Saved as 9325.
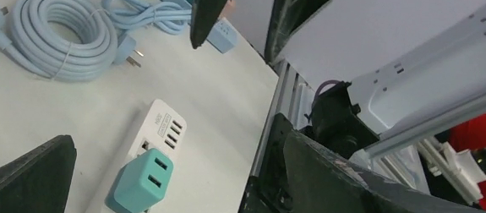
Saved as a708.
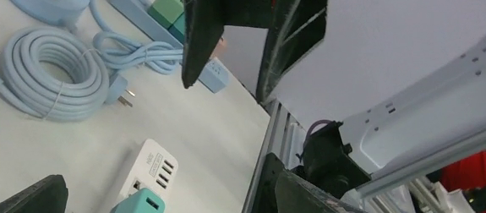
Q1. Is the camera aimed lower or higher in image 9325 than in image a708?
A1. Lower.

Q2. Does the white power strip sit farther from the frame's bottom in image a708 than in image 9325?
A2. No.

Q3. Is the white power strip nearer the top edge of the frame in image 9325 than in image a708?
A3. Yes.

